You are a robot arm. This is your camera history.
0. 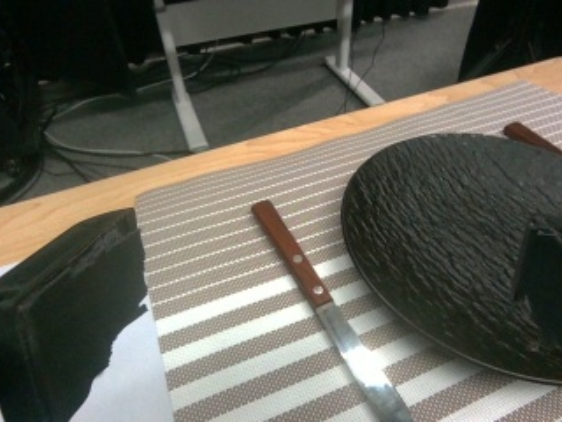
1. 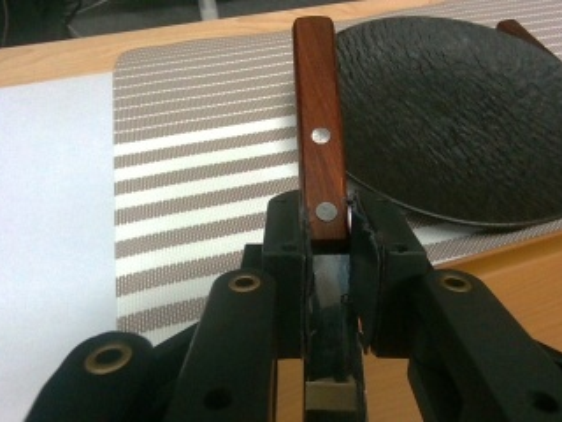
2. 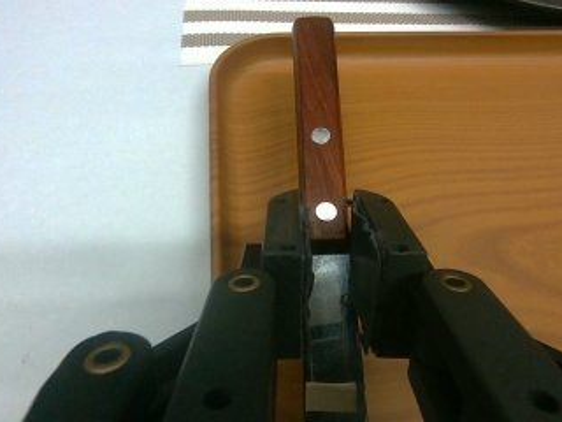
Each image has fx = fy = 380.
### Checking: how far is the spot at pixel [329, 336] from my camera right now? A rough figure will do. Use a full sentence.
Looking through the camera, the spot at pixel [329, 336] is about 84 millimeters away.

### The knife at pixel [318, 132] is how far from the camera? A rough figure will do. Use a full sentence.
From the lens, the knife at pixel [318, 132] is about 104 millimeters away.

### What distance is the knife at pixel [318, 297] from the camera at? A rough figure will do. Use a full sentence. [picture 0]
The distance from the camera to the knife at pixel [318, 297] is 231 millimeters.

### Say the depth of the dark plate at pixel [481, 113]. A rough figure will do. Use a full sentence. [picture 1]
Relative to the camera, the dark plate at pixel [481, 113] sits at a depth of 266 millimeters.

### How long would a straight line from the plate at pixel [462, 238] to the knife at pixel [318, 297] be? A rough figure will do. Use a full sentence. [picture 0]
The actual distance between the plate at pixel [462, 238] and the knife at pixel [318, 297] is close to 111 millimeters.

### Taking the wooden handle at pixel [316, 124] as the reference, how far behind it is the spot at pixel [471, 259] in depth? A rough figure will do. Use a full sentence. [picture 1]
Relative to the wooden handle at pixel [316, 124], the spot at pixel [471, 259] is further back by 90 millimeters.

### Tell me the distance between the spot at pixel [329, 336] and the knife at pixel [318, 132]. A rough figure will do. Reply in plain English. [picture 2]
Straight-line distance, the spot at pixel [329, 336] to the knife at pixel [318, 132]: 53 millimeters.

